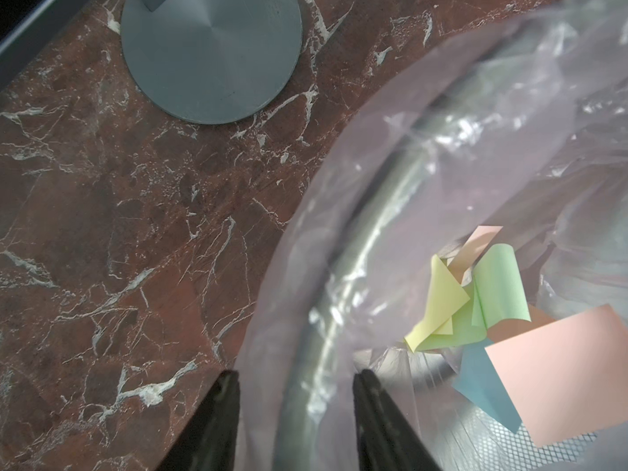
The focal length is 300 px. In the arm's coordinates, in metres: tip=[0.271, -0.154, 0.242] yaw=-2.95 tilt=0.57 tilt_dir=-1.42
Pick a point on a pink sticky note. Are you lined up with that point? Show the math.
Pink sticky note: at (576, 372)
Where the gripper would land: (295, 381)
Offset right in the image ~ 0.164 m
Offset up in the image ~ -0.029 m (as if seen from straight overhead; perspective puts the point's pixel above the landing spot)
Image right, in the arm's axes = (cos(yaw), sin(yaw)) = (cos(-2.95), sin(-2.95)) = (-0.982, -0.190)
Image up, in the arm's axes = (-sin(yaw), cos(yaw)) = (0.190, -0.982)
Move = offset right * image right + offset up * image up = 0.164 * (-0.982, -0.190) + (-0.029) * (0.190, -0.982) = (-0.167, -0.003) m
New position = tip + move = (0.271, -0.154) + (-0.167, -0.003) = (0.104, -0.157) m
Distance to move = sqrt((-0.167)**2 + (-0.003)**2) = 0.167 m
Lined up (within 0.02 m)? 0.167 >= 0.02, so no
